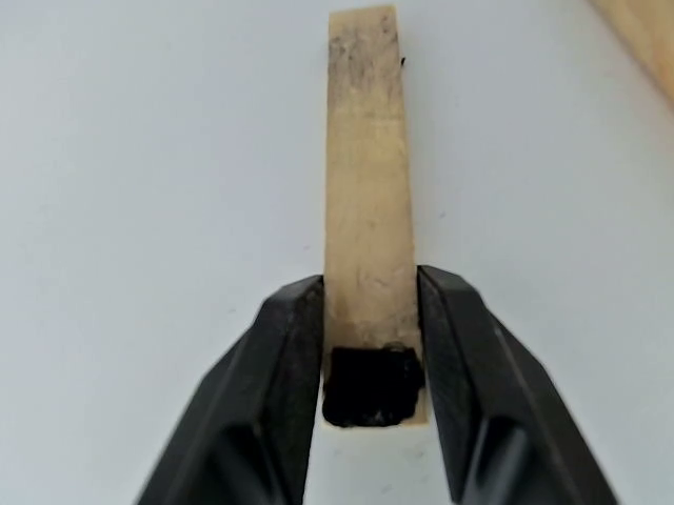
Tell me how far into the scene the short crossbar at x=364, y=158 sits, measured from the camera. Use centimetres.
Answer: 10.4 centimetres.
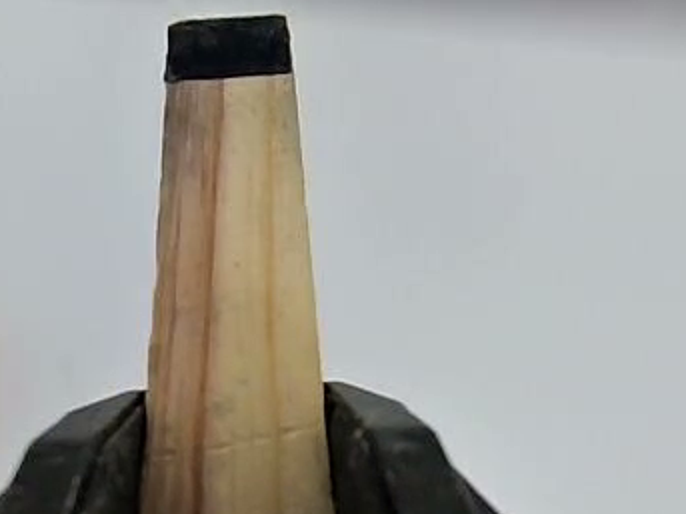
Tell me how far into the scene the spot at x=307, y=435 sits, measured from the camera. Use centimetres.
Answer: 8.6 centimetres.
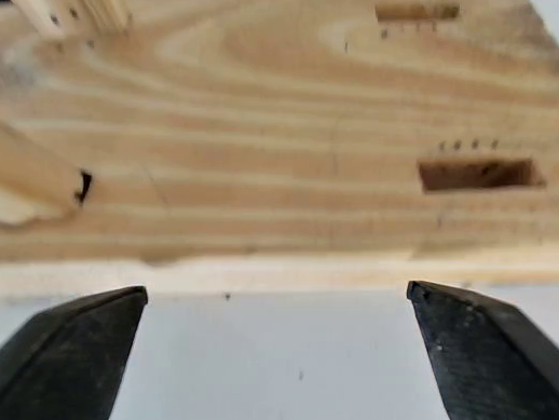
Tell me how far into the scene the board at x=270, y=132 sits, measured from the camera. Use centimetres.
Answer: 14.2 centimetres.
